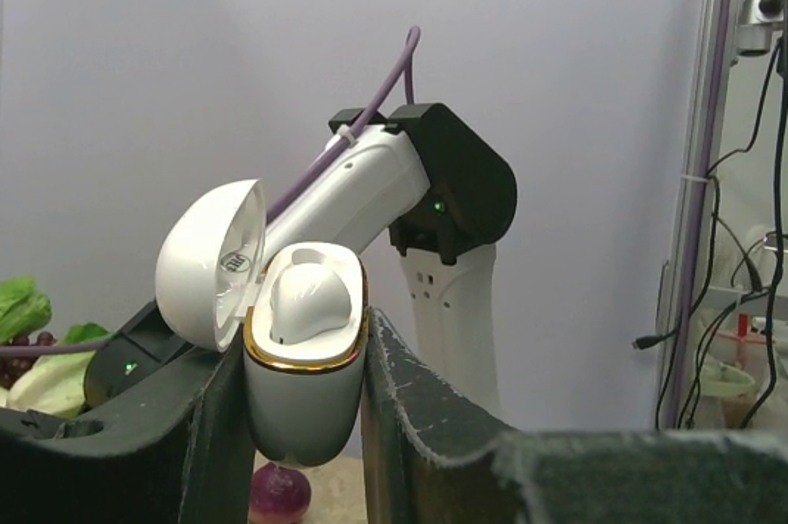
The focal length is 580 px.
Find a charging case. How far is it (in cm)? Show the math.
Location: (301, 305)
Edges: (198, 201), (354, 417)
Apparent size = sqrt((354 - 198)^2 + (417 - 201)^2) = 266 px
Real size ≈ 5.1 cm
Depth = focal length * real size / apparent size = 580 * 5.1 / 266 = 11.1 cm
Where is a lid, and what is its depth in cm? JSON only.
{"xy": [212, 249], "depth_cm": 10.0}
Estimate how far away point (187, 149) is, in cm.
86.8
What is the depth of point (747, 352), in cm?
87.1
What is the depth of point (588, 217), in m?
0.763
